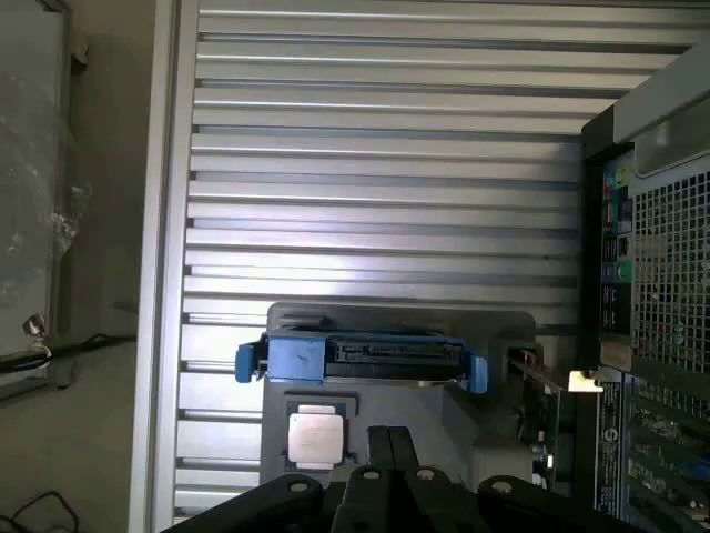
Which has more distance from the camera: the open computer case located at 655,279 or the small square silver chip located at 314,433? the small square silver chip
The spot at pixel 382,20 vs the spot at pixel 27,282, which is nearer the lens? the spot at pixel 382,20
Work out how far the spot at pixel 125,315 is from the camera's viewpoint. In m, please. 1.205 m
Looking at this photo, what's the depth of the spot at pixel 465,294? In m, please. 0.355 m
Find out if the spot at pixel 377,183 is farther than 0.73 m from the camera nope
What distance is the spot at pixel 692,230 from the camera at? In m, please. 0.246 m
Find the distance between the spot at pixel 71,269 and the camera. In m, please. 1.221 m
